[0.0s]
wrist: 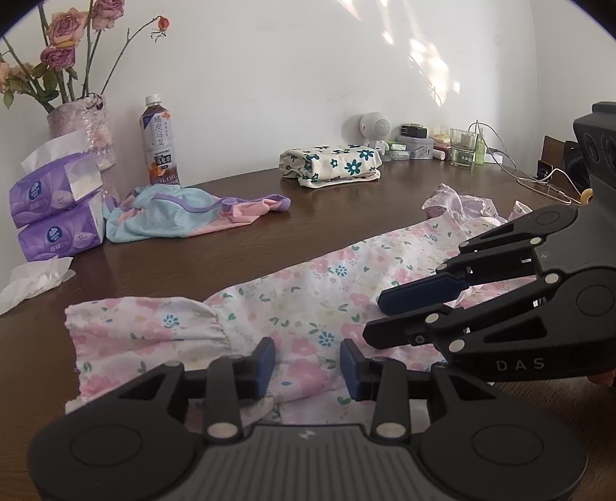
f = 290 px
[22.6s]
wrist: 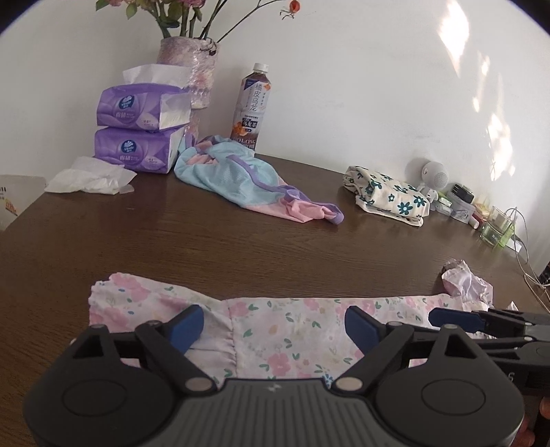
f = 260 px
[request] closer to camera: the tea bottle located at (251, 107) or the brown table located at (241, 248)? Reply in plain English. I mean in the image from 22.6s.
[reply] The brown table is nearer the lens.
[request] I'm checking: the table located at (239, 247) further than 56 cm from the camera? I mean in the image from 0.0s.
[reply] No.
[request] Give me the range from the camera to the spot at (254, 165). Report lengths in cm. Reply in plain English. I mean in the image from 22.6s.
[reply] The depth is 41.7 cm.
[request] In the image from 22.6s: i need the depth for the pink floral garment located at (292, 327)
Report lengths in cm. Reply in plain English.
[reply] 18.2 cm or so.
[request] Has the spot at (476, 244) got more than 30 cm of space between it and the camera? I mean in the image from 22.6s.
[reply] Yes.
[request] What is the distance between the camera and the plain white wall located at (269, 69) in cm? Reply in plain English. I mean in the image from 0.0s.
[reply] 52.4 cm, roughly.
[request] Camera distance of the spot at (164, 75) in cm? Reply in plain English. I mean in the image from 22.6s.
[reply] I'd estimate 31.3 cm.
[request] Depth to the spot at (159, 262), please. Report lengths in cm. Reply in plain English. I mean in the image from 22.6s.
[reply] It's about 22.7 cm away.
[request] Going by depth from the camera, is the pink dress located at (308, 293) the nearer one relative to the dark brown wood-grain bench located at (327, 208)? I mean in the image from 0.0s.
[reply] Yes.
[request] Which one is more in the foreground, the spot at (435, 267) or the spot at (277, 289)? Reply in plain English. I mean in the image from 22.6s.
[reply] That would be the spot at (277, 289).
